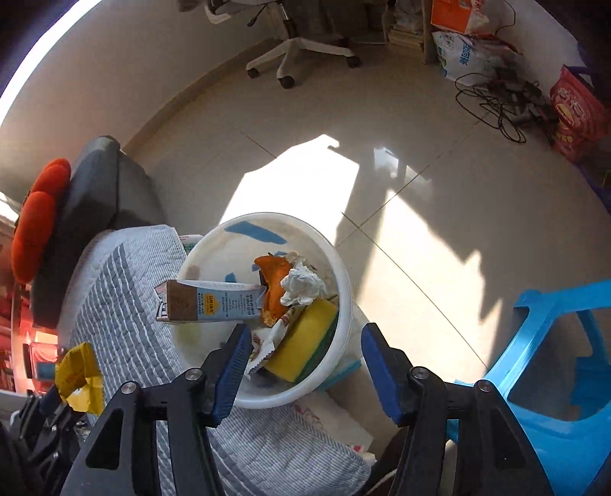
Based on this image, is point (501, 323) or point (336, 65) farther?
point (336, 65)

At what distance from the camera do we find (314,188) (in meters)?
0.60

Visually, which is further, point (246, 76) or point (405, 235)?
point (246, 76)

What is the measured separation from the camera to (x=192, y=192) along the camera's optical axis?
2.392 ft

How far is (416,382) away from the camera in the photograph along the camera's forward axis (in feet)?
0.23

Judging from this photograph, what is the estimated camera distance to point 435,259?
0.47 meters

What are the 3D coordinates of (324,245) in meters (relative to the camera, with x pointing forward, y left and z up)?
(0.208, -0.016, 0.019)

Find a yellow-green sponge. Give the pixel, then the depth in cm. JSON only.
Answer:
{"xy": [306, 343], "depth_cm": 21.4}

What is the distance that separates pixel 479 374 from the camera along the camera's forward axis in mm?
367

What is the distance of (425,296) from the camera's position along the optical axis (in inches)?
17.76

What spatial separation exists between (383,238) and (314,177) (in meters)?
0.25

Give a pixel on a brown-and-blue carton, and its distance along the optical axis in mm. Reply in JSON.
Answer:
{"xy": [206, 303], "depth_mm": 205}

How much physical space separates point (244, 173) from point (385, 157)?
1.414 feet

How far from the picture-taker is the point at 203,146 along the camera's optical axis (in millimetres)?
805

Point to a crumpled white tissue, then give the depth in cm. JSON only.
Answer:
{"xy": [304, 286], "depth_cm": 22.4}

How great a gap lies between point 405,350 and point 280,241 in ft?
1.13

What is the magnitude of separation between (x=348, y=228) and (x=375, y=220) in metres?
0.07

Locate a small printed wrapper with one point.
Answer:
(267, 343)

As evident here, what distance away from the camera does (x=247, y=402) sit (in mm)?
177

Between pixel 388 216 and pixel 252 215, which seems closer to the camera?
pixel 252 215

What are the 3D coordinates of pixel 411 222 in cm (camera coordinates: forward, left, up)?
(50.4, -24.3, 10.4)
